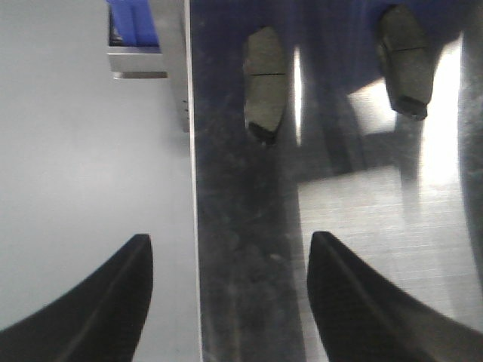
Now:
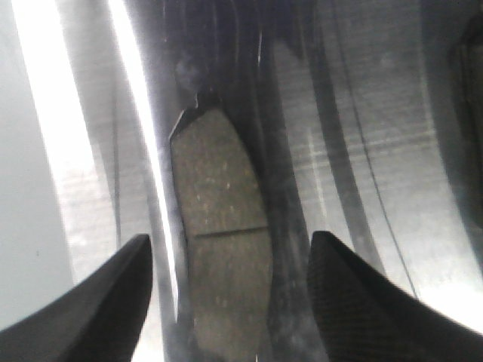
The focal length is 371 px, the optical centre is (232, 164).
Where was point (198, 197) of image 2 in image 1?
[256, 57]
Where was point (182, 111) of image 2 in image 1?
[251, 27]
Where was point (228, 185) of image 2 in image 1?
[270, 54]
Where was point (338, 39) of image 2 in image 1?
[324, 9]
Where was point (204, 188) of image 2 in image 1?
[259, 54]
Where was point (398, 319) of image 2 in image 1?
on the gripper
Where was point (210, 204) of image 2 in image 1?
[261, 60]
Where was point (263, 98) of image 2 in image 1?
[289, 29]
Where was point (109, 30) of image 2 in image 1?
out of view
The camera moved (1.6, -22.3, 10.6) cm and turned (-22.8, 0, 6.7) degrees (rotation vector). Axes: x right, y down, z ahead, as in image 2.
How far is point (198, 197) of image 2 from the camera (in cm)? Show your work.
Same point in image 1: (256, 57)
Lens distortion: small
Without the rotation = (256, 57) rotated by (22.8, 0, -6.7) degrees = (236, -138)
Parallax in y = -138 - 197 = -335 px
Pixels from centre = -138 - 164 = -302 px
Depth = (focal length * move down - pixels from centre * move ahead) / parallax = (371 * (-22.3) - (-302) * 10.6) / (-335) = (-8273.3 - (-3201.2)) / (-335) = -5072.1 / (-335) = 15.1 cm
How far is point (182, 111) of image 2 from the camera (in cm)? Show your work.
Same point in image 1: (251, 27)
Lens distortion: small
Without the rotation = (251, 27) rotated by (22.8, 0, -6.7) degrees = (225, -184)
Parallax in y = -184 - 111 = -295 px
Pixels from centre = -184 - 164 = -348 px
Depth = (focal length * move down - pixels from centre * move ahead) / parallax = (371 * (-22.3) - (-348) * 10.6) / (-295) = (-8273.3 - (-3688.8)) / (-295) = -4584.5 / (-295) = 15.5 cm
